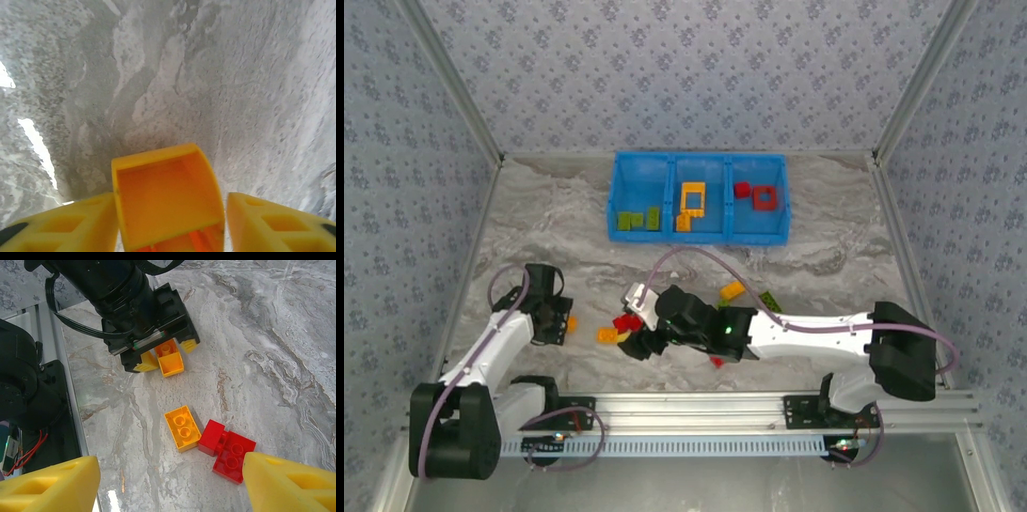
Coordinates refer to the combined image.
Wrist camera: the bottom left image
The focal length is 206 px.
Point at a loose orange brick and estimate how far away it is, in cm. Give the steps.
Position in the image: (182, 427)
Edges: (176, 409), (192, 448)
Size in the image = √((192 - 176)² + (448 - 409)²) = 42 px
Real size ≈ 5.0 cm
Depth = focal length × real size / size in the image = 206 × 5.0 / 42 = 24.5 cm
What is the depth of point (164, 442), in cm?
26.2
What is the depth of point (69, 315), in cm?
43.3
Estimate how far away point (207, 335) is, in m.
0.35
